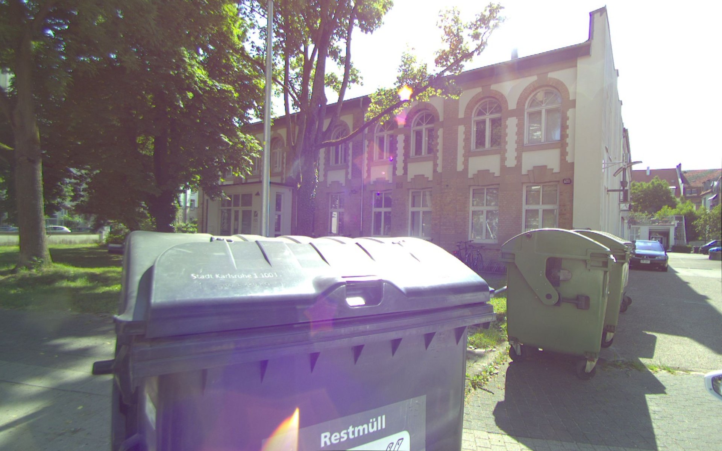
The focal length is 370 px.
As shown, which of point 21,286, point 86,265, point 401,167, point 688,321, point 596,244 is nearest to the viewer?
point 596,244

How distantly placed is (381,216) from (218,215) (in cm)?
1078

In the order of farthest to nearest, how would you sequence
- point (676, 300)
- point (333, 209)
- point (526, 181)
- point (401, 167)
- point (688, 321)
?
point (333, 209), point (401, 167), point (526, 181), point (676, 300), point (688, 321)

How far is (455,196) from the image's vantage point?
15575 millimetres

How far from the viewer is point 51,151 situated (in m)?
11.5

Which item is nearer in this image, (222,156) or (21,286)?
(21,286)

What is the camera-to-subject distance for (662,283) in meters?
10.9

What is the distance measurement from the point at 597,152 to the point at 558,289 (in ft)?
36.3

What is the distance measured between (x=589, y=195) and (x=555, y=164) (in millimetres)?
1599

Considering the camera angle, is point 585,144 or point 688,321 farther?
point 585,144

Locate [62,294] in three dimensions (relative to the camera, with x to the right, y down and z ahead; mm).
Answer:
(-5195, 1094, 6396)

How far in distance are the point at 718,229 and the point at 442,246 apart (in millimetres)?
65890

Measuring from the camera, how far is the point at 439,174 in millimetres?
15981

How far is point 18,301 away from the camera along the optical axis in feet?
18.5

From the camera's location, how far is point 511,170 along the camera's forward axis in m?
14.2

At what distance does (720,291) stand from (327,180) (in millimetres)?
15819

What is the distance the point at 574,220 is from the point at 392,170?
7.83 metres

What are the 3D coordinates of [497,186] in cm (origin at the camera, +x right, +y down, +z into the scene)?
(526, -157, 1453)

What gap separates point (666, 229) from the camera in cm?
5507

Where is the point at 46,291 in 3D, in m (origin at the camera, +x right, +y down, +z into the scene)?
(-5.69, 1.09, 6.63)

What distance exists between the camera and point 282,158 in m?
22.0

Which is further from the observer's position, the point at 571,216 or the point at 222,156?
the point at 222,156

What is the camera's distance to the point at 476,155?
15131 millimetres
